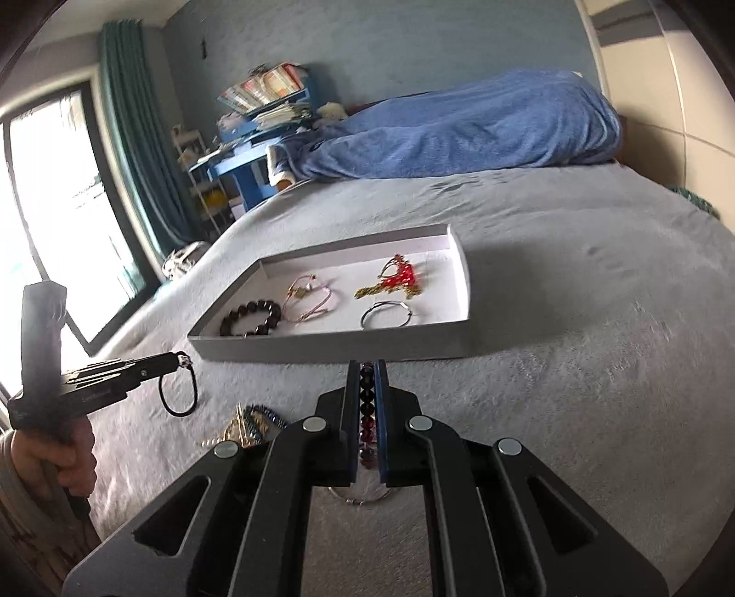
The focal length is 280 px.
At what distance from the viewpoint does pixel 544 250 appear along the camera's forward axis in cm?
30.3

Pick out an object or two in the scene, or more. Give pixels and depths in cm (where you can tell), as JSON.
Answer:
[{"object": "grey tray", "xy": [330, 347], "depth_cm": 22.7}, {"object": "dark purple bead bracelet", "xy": [366, 413]}, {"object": "silver bangle", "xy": [363, 498]}]

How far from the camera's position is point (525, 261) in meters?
0.295

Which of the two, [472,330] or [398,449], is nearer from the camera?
[398,449]

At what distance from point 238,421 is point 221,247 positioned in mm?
574

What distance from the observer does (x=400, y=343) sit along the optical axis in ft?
0.687

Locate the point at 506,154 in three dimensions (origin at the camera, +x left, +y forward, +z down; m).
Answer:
(-0.463, 0.746, -0.478)

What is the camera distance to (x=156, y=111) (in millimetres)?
1330

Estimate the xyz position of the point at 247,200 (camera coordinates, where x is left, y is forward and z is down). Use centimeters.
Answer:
(85.2, 186.1, -74.1)

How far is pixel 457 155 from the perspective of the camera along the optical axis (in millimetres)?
824

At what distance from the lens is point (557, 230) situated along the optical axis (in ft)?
1.108

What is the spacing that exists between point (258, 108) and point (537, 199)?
70.21 inches

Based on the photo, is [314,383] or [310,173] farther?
[310,173]

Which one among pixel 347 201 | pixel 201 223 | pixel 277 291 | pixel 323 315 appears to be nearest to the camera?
pixel 323 315

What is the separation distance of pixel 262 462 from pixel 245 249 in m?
0.626

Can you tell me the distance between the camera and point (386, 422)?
76mm

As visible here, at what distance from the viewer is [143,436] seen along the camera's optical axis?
7.97 inches

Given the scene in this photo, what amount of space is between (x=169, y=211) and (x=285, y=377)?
207.4cm
